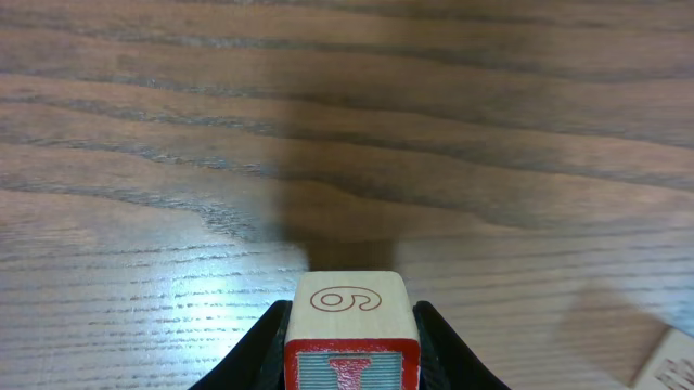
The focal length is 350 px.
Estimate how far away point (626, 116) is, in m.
0.121
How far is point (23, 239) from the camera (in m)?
0.112
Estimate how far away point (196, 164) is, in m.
0.112
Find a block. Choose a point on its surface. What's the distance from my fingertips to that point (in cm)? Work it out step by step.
Where the fingertips would meet: at (346, 319), depth: about 9.5 cm
Block: at (352, 336), depth: about 7.5 cm
Forward = object depth - fingertip depth = 7.5 - 9.5 = -2.0 cm
Right of the fingertips: about 0.2 cm
Down from the fingertips: about -0.3 cm
Distance = sqrt(forward^2 + right^2 + down^2) = sqrt((-2.0)^2 + 0.2^2 + (-0.3)^2) = 2.0 cm
